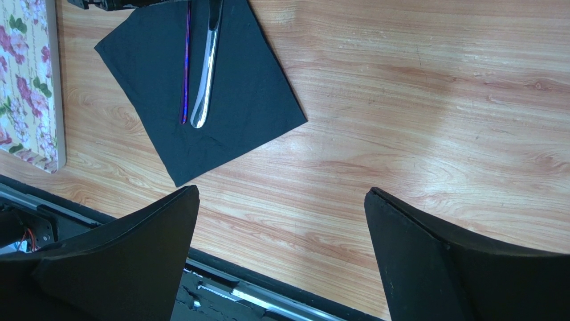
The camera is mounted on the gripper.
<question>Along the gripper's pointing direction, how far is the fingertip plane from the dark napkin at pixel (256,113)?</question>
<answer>About 15cm.</answer>
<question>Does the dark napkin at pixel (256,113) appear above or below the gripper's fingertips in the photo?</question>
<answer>In the photo, the dark napkin at pixel (256,113) is above the gripper's fingertips.</answer>
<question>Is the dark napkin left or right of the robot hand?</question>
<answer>Left, I think.</answer>
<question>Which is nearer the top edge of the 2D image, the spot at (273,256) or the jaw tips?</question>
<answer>The jaw tips are closer to the top edge than the spot at (273,256).</answer>
